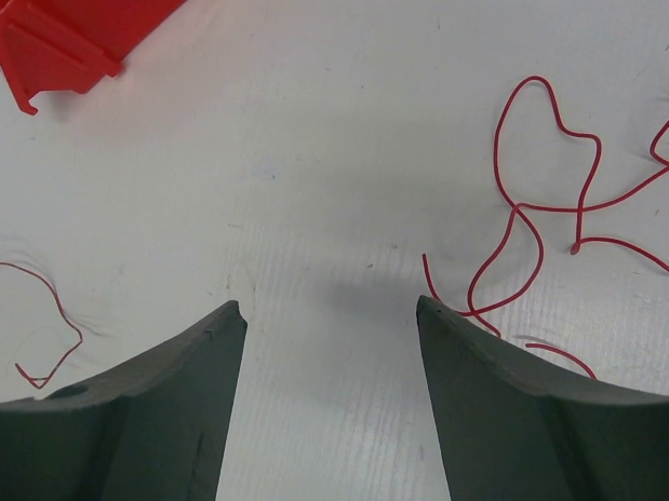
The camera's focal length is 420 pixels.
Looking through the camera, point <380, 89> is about 23.7 centimetres away.
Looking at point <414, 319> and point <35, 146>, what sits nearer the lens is point <414, 319>.
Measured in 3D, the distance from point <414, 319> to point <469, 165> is 8.6 centimetres.
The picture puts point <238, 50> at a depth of 26.1 centimetres.
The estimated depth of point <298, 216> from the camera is 24.3 centimetres.
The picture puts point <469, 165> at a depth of 22.2 centimetres.
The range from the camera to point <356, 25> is 24.3 centimetres.
